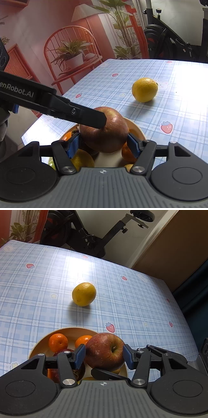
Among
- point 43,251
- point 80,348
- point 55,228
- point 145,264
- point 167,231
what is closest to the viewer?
point 80,348

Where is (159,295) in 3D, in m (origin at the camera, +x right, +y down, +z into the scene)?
(0.244, -0.084, 0.477)

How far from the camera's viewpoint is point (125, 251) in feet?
3.784

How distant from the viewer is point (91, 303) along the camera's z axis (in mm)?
290

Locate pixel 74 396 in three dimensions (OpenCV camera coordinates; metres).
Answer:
(-0.015, 0.040, 0.046)

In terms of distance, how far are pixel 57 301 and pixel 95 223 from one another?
1.210 meters

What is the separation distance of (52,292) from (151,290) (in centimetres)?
39.0

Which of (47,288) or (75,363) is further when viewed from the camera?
(47,288)

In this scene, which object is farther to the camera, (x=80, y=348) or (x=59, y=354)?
(x=80, y=348)

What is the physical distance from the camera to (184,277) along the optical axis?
23.42 inches

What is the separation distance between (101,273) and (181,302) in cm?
58.9

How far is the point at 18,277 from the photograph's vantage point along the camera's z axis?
0.762ft

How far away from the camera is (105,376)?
0.115 m

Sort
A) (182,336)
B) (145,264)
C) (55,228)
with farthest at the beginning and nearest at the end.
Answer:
1. (55,228)
2. (145,264)
3. (182,336)

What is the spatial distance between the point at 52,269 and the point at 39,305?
13.0 cm

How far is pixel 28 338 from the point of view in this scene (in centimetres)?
17.7

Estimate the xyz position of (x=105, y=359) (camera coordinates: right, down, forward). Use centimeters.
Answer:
(0.2, 5.0, 12.5)

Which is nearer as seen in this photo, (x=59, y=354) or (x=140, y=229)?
(x=59, y=354)

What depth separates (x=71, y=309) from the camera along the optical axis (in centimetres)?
25.3

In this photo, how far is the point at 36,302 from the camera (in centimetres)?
22.2

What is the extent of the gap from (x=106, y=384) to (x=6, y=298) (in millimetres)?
263

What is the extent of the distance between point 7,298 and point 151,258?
0.701 meters

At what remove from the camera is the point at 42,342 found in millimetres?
168
